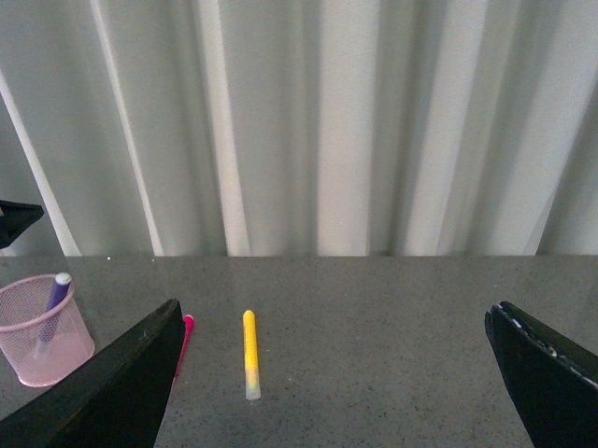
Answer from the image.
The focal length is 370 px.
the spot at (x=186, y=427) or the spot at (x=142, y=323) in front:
the spot at (x=142, y=323)
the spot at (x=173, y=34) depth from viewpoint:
53.3 cm
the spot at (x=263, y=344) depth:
47.1 cm
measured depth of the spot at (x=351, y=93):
52.0 cm
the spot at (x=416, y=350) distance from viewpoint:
46.3 cm
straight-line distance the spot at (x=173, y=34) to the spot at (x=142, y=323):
55.9 cm
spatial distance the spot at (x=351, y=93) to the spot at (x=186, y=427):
45.7 cm
